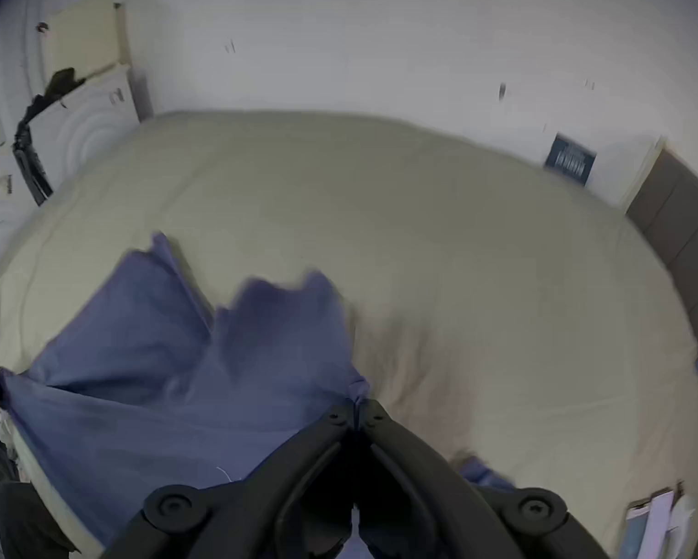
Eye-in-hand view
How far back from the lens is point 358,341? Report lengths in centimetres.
Depth: 25.3 cm.
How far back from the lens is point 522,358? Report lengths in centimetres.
Depth: 24.0 cm.
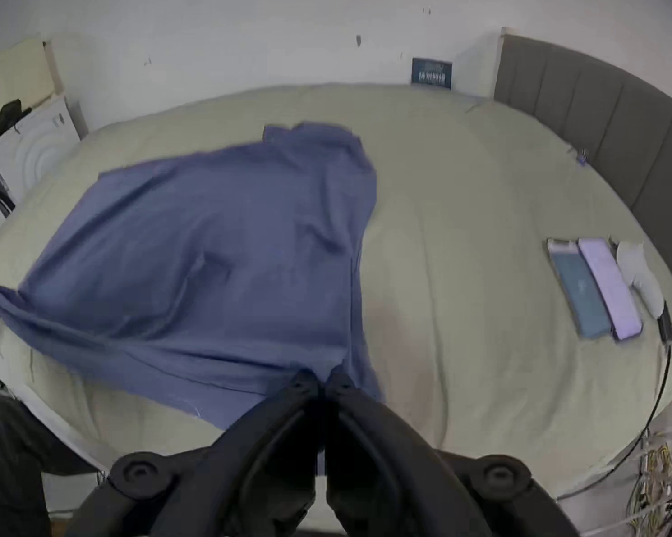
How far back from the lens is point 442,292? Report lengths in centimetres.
Depth: 24.0 cm.
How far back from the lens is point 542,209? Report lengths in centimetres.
Depth: 30.9 cm.
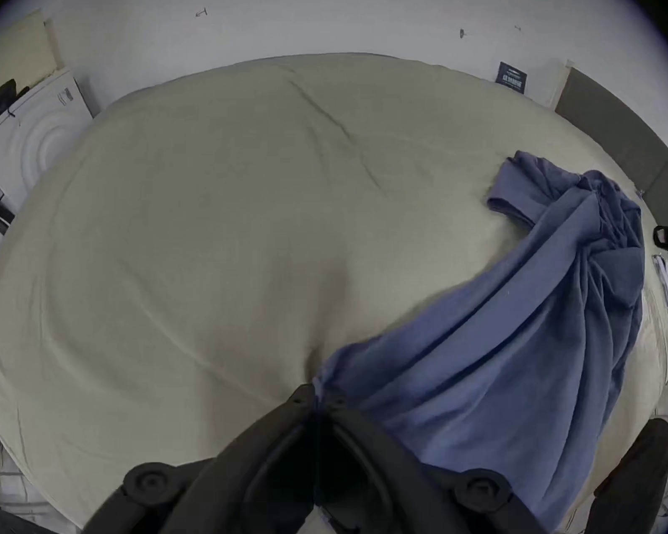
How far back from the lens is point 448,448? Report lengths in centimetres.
Depth: 10.6 cm.
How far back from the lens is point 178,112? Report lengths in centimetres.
Depth: 29.2 cm.
